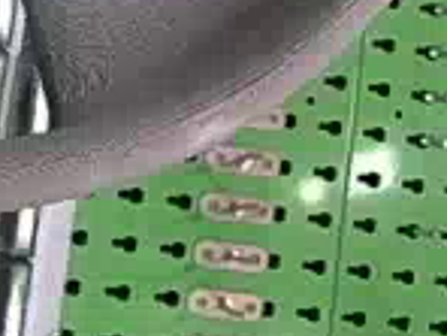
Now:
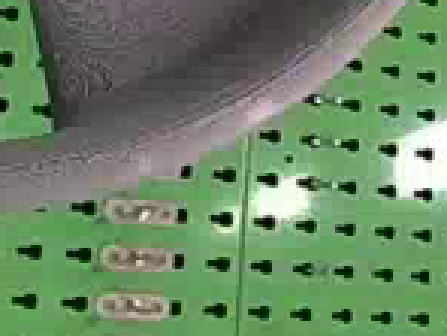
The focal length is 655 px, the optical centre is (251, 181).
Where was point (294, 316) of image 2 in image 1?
[396, 278]
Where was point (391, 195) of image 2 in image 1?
out of view
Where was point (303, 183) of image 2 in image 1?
[413, 140]
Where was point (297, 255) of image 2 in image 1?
[402, 216]
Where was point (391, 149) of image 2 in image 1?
out of view
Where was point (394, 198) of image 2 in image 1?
out of view
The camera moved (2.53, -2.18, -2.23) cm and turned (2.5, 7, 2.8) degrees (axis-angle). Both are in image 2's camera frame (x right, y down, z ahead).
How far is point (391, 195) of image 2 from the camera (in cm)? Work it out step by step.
Match in image 1: out of view, so can't triangulate
Depth ≈ 78.5 cm
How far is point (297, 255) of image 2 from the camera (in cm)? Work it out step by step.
Match in image 1: (402, 216)
Lens distortion: small
With the camera's turn undone = (402, 216) rotated by (-2.5, -7, -2.8) degrees = (322, 238)
Parallax in x = 322 − 297 = 25 px
Pixels from centre = 322 − 251 = 71 px
Depth = (focal length × move right − pixels from centre × move ahead) ÷ parallax = (655 × 2.53 − 71 × (-2.23)) ÷ 25 = (1657.15 − (-158.33)) ÷ 25 = 1815.48 ÷ 25 = 72.6 cm
